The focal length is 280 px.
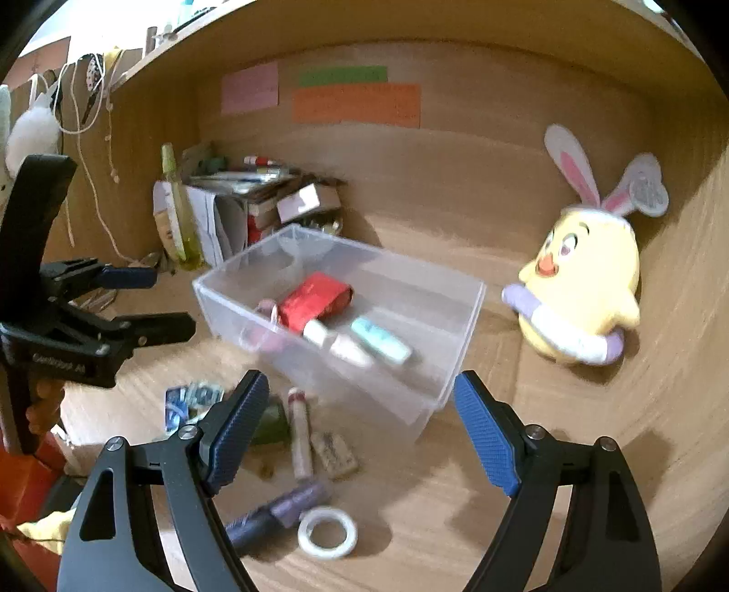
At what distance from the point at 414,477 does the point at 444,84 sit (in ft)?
1.417

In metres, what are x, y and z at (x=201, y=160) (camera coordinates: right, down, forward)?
(-0.311, -0.280, 0.438)

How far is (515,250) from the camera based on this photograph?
1.167 feet

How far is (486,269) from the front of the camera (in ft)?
1.289

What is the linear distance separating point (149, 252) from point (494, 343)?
0.623 meters

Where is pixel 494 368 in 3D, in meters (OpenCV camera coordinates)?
(0.146, 0.071, 0.274)

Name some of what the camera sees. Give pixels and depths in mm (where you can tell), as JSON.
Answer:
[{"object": "mint tube", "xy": [381, 339], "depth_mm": 283}, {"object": "clear plastic bin", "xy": [451, 360]}, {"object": "purple tube", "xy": [283, 510], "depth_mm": 145}, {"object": "tape roll", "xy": [327, 532], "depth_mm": 150}, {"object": "white tube", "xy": [301, 433], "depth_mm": 205}, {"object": "red packet", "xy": [315, 298], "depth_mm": 322}]

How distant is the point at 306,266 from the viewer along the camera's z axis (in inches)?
15.26

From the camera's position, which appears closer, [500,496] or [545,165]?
[500,496]

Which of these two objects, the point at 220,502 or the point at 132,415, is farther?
the point at 132,415

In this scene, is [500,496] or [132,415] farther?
[132,415]

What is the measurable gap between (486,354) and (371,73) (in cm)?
39.8

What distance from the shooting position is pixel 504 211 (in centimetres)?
33.4

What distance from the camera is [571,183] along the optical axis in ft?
0.826

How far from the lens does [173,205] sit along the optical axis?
35.0 centimetres

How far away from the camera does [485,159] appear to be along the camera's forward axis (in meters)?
0.309

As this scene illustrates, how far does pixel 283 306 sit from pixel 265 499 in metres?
0.213

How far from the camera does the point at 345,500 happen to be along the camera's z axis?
17.1 cm
